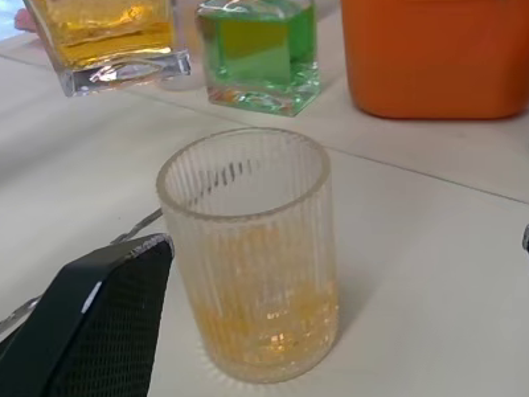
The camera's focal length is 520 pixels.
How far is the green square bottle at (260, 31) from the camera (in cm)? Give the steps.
True span ≈ 9.6 cm
Endpoints: (201, 36), (316, 28)
Apparent span = √((316 − 201)² + (36 − 28)²) = 115 px
Distance = focal length × true span ÷ apparent span = 520 × 9.6 ÷ 115 = 43.4 cm
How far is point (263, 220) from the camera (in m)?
0.178
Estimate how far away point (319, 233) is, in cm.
19.8
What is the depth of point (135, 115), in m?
0.461
